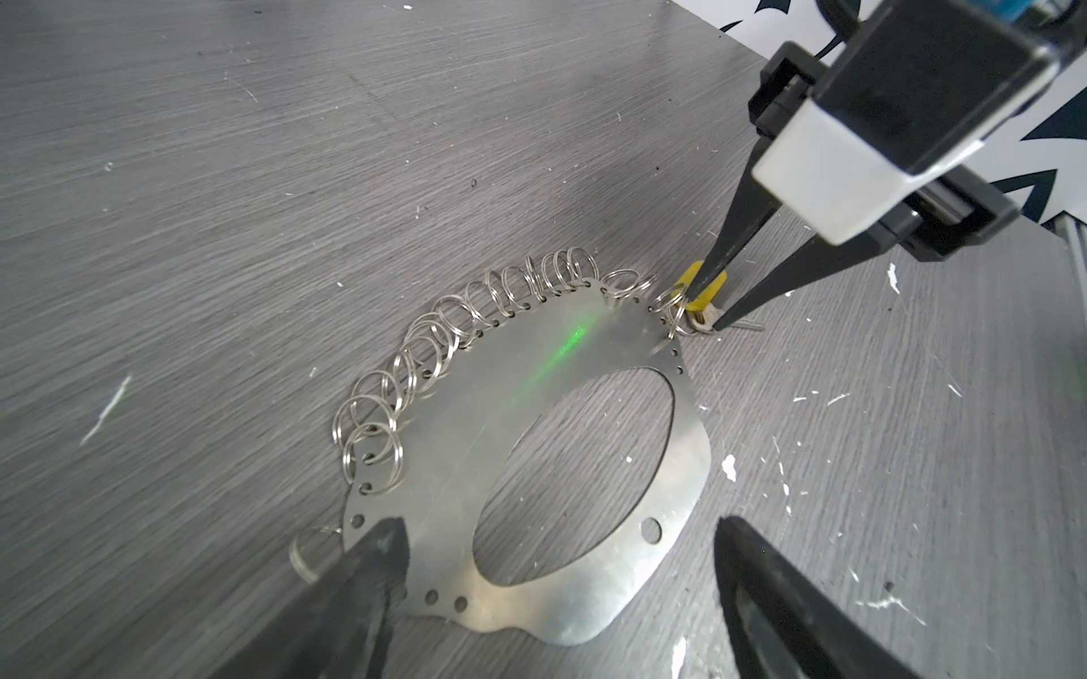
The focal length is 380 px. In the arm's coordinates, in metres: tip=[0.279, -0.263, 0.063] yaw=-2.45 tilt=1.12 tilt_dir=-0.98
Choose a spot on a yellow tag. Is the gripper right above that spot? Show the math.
Yellow tag: at (696, 305)
Going straight down, the gripper lands at: (522, 569)
Error right in the picture ≈ 0.094 m
Error up in the picture ≈ 0.122 m
Picture right, in the arm's axes = (cos(yaw), sin(yaw)) = (cos(-2.45), sin(-2.45)) = (-0.770, -0.638)
Picture up, in the arm's axes = (-sin(yaw), cos(yaw)) = (0.638, -0.770)
Move = error right × picture right + error up × picture up = 0.094 × (-0.770, -0.638) + 0.122 × (0.638, -0.770) = (0.005, -0.154) m
Goal = tip + move = (0.279, -0.263) + (0.005, -0.154) = (0.284, -0.417) m
Distance to move = √(0.005² + (-0.154)²) = 0.154 m
Lined up (within 0.02 m)? 0.154 ≥ 0.02, so no
